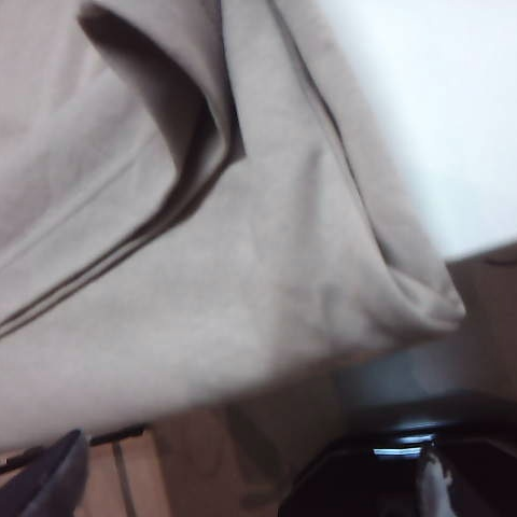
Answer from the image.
Question: Please find the distance between the cloth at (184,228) and the gripper's fingertips. [centimeters]
Answer: 8.0

